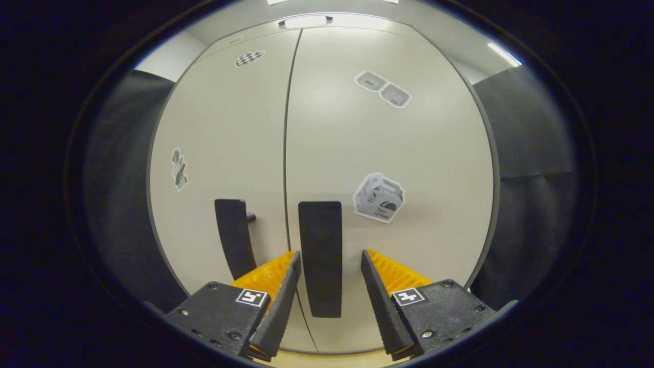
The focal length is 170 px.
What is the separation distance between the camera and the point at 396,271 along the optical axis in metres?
0.096

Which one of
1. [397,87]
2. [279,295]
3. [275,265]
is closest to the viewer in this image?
[279,295]

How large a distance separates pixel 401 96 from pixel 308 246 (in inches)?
7.37

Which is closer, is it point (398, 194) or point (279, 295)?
point (279, 295)

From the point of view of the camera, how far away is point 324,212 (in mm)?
117

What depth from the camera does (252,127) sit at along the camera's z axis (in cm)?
14.3

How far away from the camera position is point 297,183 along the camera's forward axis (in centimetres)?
14.3

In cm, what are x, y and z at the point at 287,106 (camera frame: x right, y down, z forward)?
(-4.1, -9.3, 14.3)

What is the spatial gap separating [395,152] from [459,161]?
0.083 metres

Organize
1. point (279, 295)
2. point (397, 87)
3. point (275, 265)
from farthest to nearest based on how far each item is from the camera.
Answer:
point (397, 87)
point (275, 265)
point (279, 295)

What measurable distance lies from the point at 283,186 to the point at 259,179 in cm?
2.5

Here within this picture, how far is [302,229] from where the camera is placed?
11.8 cm

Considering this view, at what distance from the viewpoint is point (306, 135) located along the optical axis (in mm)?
141

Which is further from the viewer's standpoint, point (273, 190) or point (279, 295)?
point (273, 190)

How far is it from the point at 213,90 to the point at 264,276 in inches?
9.81

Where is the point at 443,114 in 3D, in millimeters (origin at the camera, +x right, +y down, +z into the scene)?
(133, -96, 136)

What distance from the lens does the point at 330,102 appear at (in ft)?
0.459

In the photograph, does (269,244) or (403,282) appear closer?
(403,282)

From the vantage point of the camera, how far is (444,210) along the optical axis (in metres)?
0.140

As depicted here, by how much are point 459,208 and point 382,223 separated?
97mm

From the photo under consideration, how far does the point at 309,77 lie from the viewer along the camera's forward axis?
0.140 metres

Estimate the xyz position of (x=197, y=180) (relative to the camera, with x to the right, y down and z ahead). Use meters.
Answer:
(-0.147, -0.010, 0.142)

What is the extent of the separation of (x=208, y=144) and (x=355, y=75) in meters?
0.184
